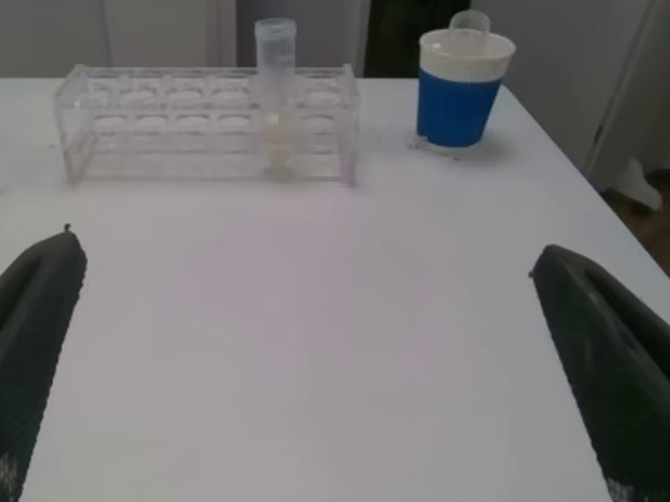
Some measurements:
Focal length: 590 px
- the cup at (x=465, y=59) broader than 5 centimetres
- yes
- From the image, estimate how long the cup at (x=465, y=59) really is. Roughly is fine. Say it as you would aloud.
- twelve centimetres
